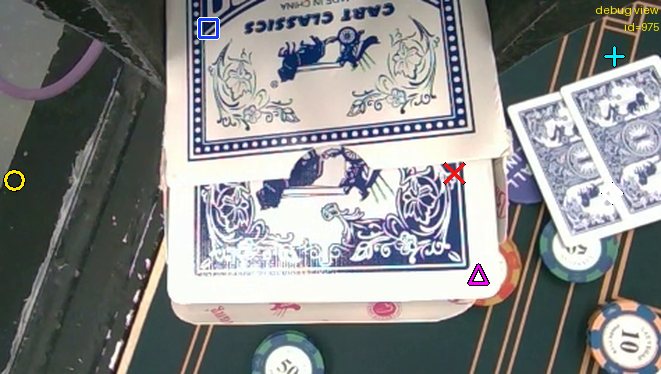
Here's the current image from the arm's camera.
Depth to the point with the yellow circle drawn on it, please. ~36.7 centimeters
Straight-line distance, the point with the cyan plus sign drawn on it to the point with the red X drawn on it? ~30.7 centimeters
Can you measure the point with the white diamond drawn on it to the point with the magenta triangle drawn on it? ~27.5 centimeters
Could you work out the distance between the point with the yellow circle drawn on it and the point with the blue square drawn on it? ~30.7 centimeters
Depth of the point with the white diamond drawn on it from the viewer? ~34.9 centimeters
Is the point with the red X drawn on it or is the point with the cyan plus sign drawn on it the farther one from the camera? the point with the cyan plus sign drawn on it
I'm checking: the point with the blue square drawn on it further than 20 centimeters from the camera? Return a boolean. false
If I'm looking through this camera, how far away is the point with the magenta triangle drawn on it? ~10.8 centimeters
